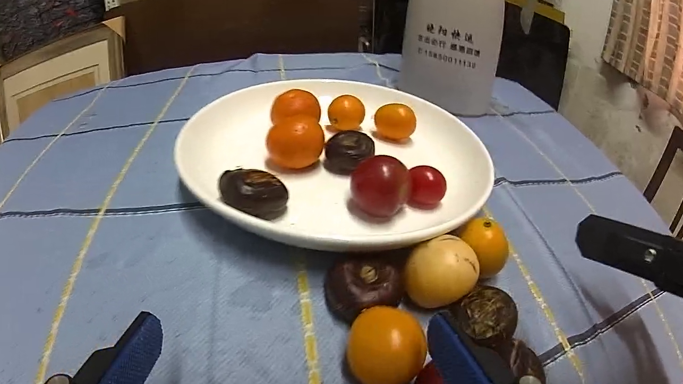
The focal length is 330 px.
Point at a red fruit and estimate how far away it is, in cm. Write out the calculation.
Pixel: (379, 180)
Opposite edges: (380, 155), (380, 217)
Apparent span = 217 − 155 = 62 px
Real span ≈ 3.9 cm
Depth = focal length × real span ÷ apparent span = 330 × 3.9 ÷ 62 = 20.8 cm
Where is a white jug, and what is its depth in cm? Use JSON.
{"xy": [456, 6], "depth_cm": 29.0}
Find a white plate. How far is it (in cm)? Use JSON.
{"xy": [225, 135], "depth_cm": 28.9}
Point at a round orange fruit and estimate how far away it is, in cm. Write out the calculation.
Pixel: (297, 101)
Opposite edges: (272, 106), (319, 104)
Apparent span = √((319 − 272)² + (106 − 104)²) = 47 px
Real span ≈ 4.3 cm
Depth = focal length × real span ÷ apparent span = 330 × 4.3 ÷ 47 = 30.2 cm
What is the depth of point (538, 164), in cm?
29.3
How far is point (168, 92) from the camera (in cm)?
43.2
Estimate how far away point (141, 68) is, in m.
0.97
